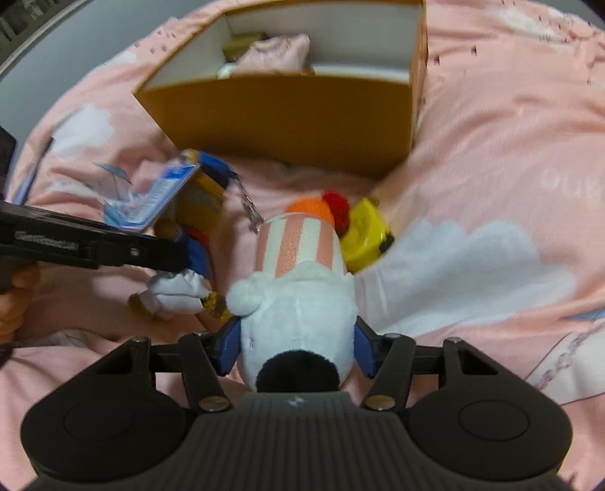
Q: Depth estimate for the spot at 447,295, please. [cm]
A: 13.4 centimetres.
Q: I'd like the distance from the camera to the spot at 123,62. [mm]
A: 355 millimetres.
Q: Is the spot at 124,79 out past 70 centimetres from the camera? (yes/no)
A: No.
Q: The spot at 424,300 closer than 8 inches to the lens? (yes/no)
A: Yes.
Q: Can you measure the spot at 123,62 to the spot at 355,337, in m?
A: 0.597 metres.
